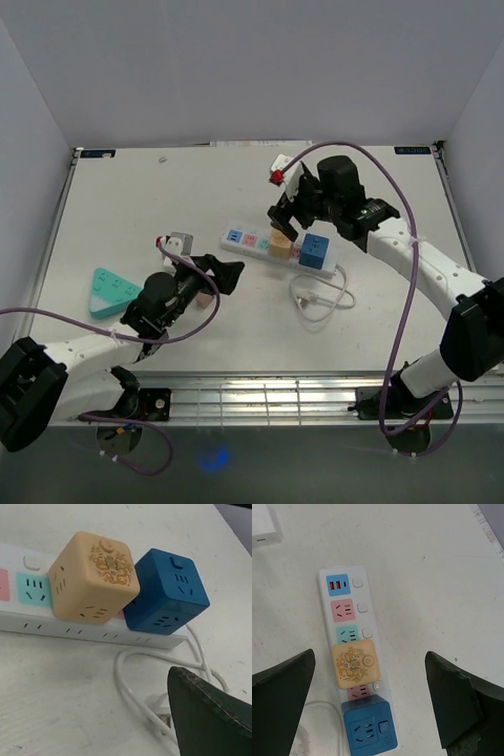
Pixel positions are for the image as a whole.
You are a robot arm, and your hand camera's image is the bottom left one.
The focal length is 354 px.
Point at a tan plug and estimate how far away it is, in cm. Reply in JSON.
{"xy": [91, 575], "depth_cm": 27.3}
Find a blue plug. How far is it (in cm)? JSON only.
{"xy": [165, 591], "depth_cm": 31.3}
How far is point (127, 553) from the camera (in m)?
0.311
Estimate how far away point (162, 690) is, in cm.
37.6
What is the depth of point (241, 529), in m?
0.726
